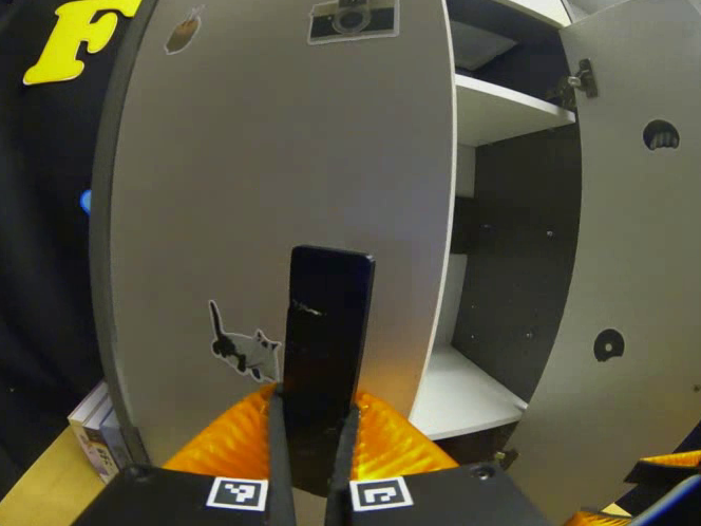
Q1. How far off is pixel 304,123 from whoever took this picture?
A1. 0.129 m

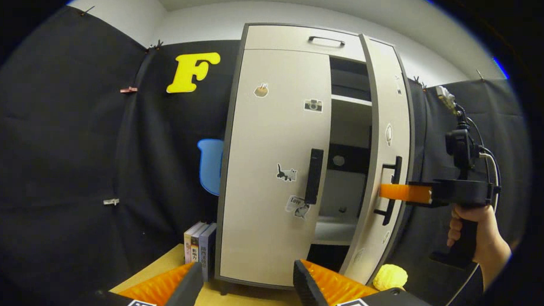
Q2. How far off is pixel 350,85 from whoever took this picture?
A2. 0.695 m

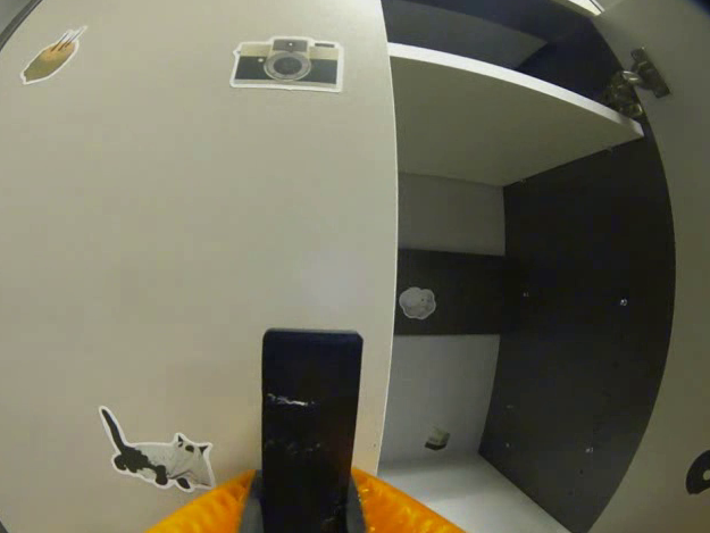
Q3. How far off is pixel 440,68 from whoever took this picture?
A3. 0.207 m

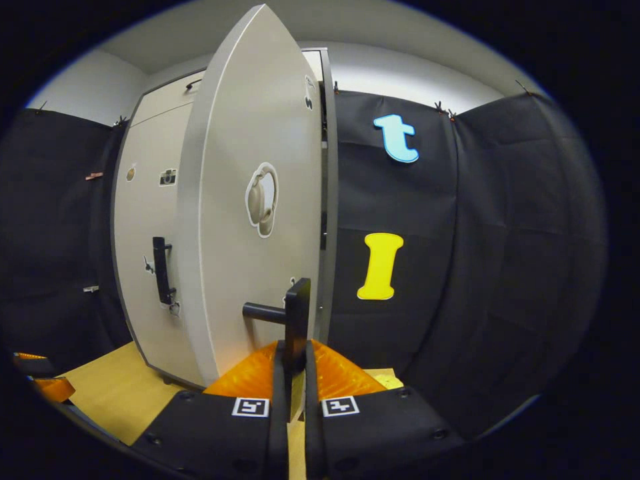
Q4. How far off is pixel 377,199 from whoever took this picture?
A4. 0.737 m

